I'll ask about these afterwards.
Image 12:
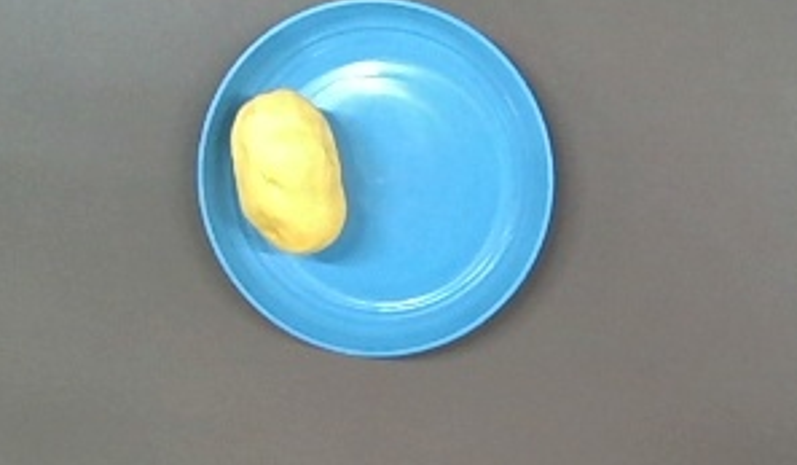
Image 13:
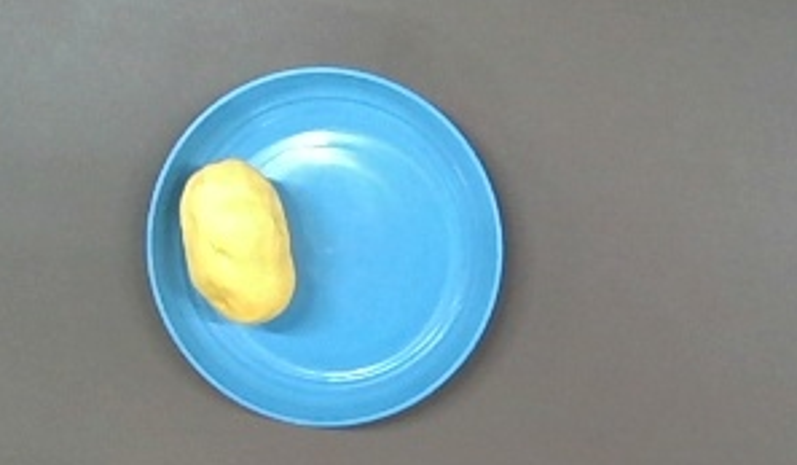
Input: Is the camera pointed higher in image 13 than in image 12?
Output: yes
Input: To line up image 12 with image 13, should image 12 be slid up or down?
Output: down
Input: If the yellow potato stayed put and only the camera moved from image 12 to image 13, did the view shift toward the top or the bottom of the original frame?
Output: the top
